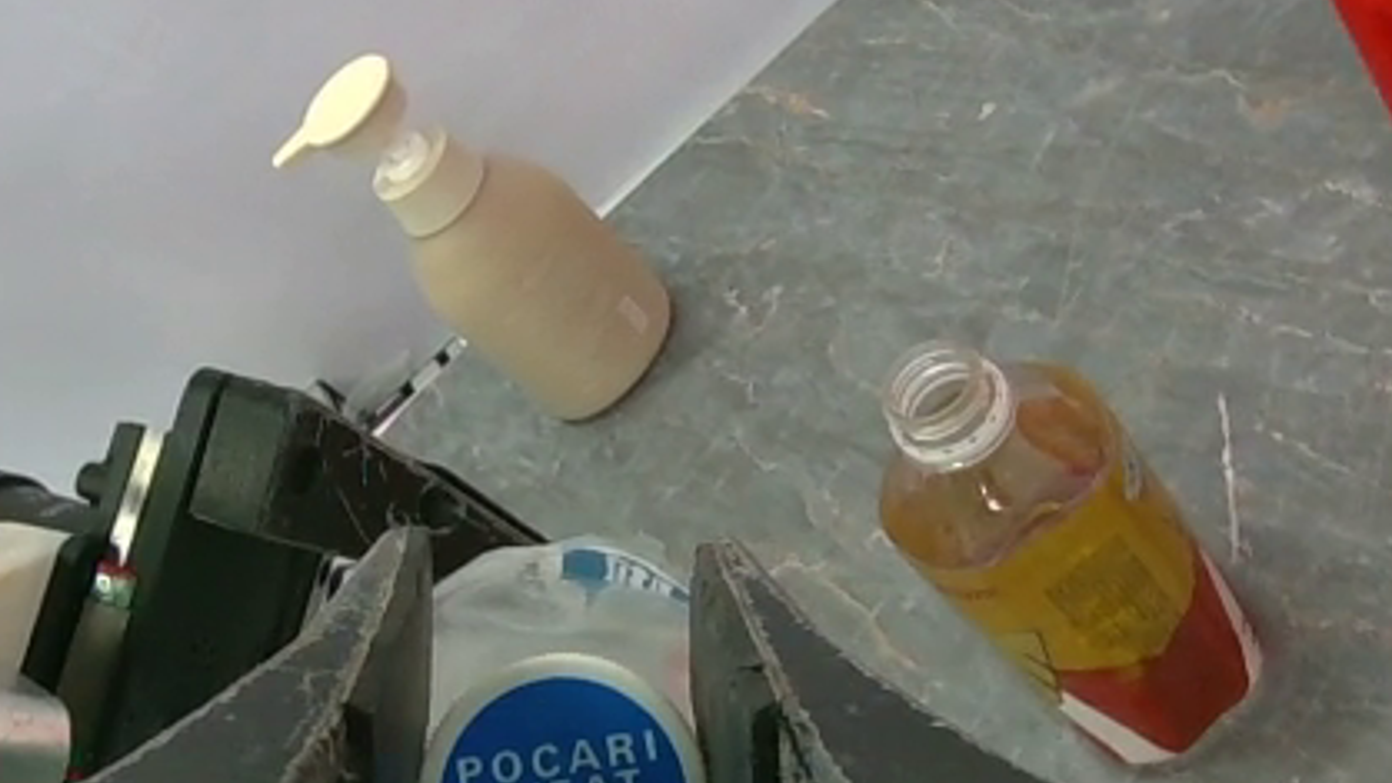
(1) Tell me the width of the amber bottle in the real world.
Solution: 60 mm
